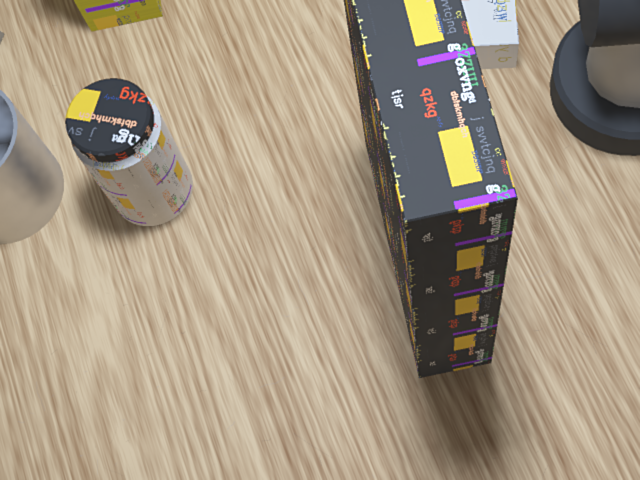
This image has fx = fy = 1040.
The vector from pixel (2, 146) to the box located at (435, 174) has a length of 48.4 cm.
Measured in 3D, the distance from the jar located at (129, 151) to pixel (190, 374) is 17.3 cm.
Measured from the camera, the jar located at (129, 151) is 70.1 cm away.
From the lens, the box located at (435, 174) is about 48.2 cm away.
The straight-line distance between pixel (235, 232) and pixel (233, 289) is 4.6 cm.
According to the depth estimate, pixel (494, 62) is 82.0 cm from the camera.
